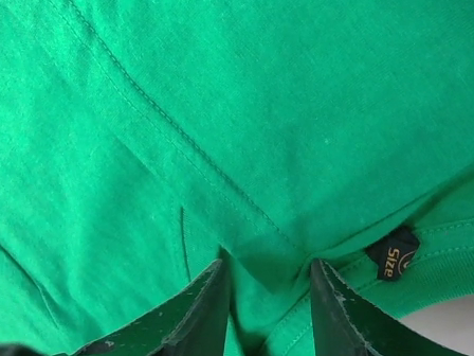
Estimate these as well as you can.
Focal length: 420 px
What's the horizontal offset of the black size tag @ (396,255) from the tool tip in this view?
Roughly 1.6 inches right.
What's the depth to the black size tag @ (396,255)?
It's 5.2 inches away.
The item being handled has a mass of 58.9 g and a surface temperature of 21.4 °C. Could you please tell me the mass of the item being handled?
The item being handled has a mass of 58.9 g.
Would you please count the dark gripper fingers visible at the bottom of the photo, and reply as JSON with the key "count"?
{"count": 2}
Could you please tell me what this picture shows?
It shows a close-up of a green fabric garment with stitched seams and a small black size tag, with two dark gripper fingers at the bottom edge.
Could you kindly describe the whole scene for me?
Bright green fabric with lines of stitching fills most of the view, folded and creased towards the bottom. A small black tag with the word "Size" sits near a curved edge on the right, and a patch of pale surface shows in the lower right corner. Two dark fingers reach in from the bottom edge, close to the folds.
